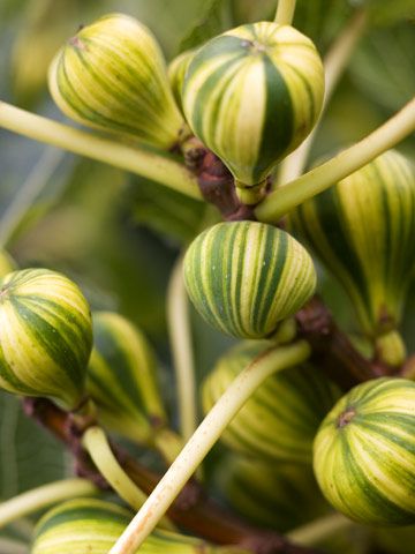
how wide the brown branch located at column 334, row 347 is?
about 1.2 cm
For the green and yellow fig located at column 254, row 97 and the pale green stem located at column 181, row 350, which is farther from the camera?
the pale green stem
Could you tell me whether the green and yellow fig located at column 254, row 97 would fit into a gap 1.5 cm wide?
no
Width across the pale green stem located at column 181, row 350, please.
about 0.6 cm
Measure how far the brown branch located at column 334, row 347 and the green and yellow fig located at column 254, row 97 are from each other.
about 9.7 cm
